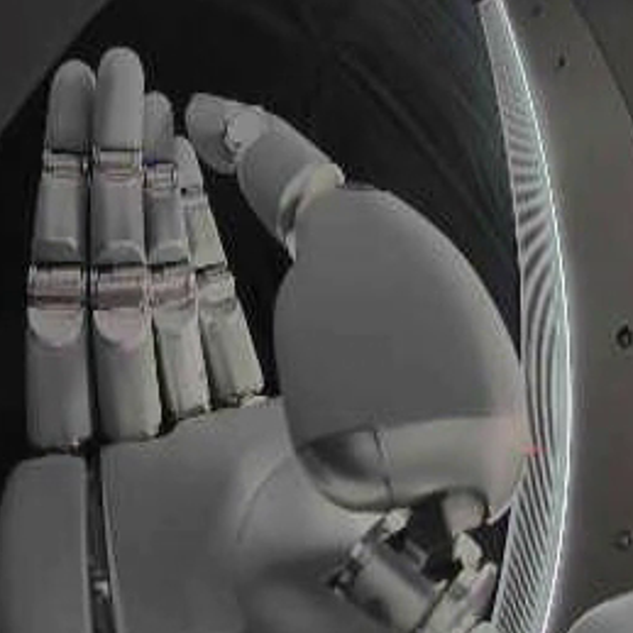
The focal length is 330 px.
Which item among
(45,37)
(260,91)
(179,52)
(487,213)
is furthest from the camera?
(487,213)

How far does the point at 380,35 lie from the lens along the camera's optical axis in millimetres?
1114

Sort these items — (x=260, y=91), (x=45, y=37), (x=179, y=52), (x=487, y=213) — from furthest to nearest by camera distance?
(x=487, y=213)
(x=260, y=91)
(x=179, y=52)
(x=45, y=37)

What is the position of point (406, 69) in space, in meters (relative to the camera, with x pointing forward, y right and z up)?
(1.200, 0.412, 0.805)

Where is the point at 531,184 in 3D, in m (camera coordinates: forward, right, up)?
(1.812, 1.397, 0.582)

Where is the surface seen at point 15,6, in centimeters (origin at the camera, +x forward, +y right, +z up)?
(11.2, -19.9, 15.3)

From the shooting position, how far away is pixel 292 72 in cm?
79.9

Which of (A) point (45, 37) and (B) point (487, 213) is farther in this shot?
(B) point (487, 213)

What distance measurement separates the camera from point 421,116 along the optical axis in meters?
1.207

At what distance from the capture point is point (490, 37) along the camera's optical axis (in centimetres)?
222.1

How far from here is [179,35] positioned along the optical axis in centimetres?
59.4

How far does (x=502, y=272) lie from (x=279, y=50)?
131.2 centimetres

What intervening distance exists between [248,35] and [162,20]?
24.0 cm

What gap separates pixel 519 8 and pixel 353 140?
2589mm

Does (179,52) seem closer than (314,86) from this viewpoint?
Yes

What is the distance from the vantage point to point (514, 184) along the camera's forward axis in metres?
1.803

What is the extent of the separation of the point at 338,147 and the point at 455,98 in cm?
103.5

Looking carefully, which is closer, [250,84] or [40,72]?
[40,72]

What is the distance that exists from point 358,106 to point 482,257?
0.804m

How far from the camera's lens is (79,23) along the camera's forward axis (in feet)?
0.694

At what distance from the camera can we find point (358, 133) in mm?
935

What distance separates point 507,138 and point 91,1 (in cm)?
242.8

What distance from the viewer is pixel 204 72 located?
628 mm
